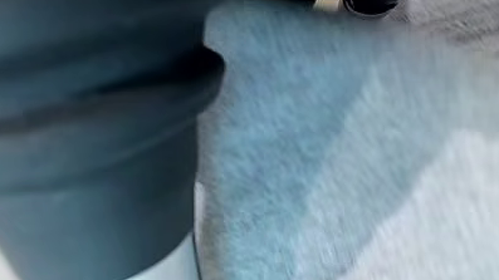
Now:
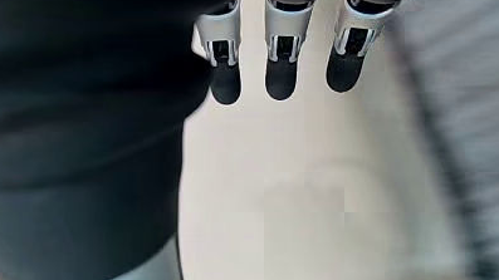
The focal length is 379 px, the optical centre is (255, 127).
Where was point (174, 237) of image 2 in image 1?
on the gripper
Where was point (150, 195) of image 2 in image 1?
on the gripper
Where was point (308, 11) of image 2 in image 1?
on the gripper
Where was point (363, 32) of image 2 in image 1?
on the gripper
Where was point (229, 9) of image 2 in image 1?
on the gripper
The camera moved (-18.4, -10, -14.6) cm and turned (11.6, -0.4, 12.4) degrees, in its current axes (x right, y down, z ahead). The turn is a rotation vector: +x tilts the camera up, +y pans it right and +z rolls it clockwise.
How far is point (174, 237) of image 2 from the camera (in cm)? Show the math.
Same point in image 1: it moves with the camera, so can't triangulate
Depth ≈ 7.7 cm
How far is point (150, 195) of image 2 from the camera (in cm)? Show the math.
Same point in image 1: it moves with the camera, so can't triangulate
Depth ≈ 6.7 cm
